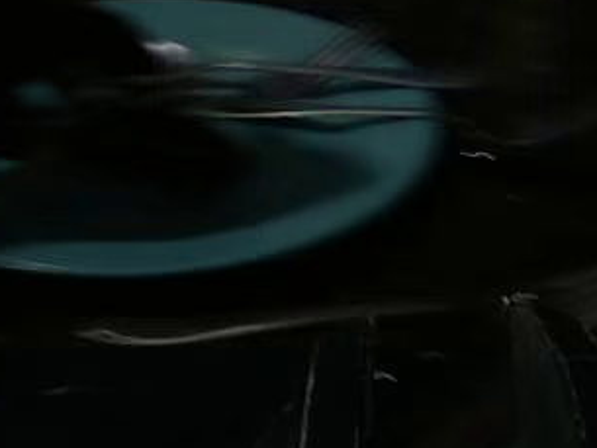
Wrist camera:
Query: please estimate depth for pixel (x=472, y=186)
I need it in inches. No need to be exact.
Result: 12 in or so.
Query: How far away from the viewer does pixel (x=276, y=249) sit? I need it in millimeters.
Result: Somewhere near 253 mm.
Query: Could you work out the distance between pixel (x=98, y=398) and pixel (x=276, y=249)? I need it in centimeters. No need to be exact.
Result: Around 7 cm.
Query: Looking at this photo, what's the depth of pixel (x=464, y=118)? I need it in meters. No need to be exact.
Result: Roughly 0.35 m from the viewpoint.
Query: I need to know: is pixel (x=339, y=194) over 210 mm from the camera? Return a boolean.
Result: true
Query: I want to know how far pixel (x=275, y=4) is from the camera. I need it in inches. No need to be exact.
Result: The depth is 19 in.
